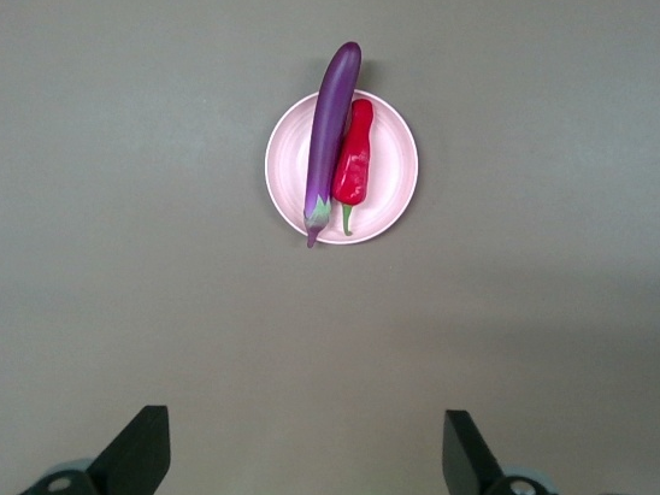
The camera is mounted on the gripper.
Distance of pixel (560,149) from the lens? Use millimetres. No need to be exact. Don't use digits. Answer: Six hundred seven millimetres
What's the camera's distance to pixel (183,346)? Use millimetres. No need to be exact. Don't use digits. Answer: Six hundred eighty millimetres
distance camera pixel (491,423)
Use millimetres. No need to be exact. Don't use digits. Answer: Six hundred sixty-one millimetres
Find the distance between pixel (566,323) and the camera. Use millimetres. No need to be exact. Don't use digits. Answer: Six hundred thirty-five millimetres
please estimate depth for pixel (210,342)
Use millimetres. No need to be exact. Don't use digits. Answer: Six hundred seventy-six millimetres
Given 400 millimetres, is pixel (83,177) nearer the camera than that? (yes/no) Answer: No
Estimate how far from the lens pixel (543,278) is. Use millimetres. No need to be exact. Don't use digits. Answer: Six hundred thirty millimetres
